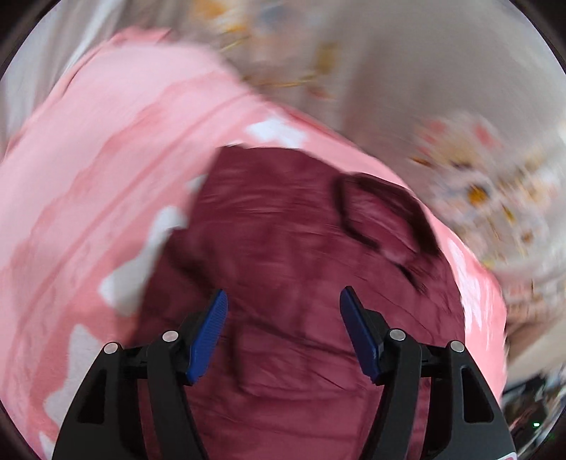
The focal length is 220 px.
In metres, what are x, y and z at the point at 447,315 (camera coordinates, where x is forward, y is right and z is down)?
(0.313, 0.310, 0.147)

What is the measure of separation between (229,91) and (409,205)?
0.382 meters

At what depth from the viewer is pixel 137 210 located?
0.632ft

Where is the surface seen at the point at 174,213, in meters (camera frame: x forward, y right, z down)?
(0.212, -0.117, -0.026)

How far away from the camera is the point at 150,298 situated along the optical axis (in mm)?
152

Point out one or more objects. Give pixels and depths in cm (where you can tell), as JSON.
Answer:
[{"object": "maroon puffy jacket", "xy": [283, 247], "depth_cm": 23.7}, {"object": "pink blanket", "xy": [88, 159]}]

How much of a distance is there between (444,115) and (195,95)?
42.4 cm

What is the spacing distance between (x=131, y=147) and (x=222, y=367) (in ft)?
0.858

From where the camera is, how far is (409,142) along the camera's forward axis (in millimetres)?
363

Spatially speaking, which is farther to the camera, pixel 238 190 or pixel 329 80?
pixel 329 80

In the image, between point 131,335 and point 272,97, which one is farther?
point 272,97

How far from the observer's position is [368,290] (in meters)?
0.266

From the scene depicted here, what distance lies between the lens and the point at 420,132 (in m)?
0.329

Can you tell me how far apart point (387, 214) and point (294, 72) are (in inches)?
12.71

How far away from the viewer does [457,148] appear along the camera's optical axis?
12.23 inches

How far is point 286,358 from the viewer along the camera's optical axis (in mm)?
176

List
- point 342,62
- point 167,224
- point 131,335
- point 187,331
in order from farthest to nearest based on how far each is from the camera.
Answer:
1. point 342,62
2. point 167,224
3. point 131,335
4. point 187,331

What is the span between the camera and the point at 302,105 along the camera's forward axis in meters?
0.396
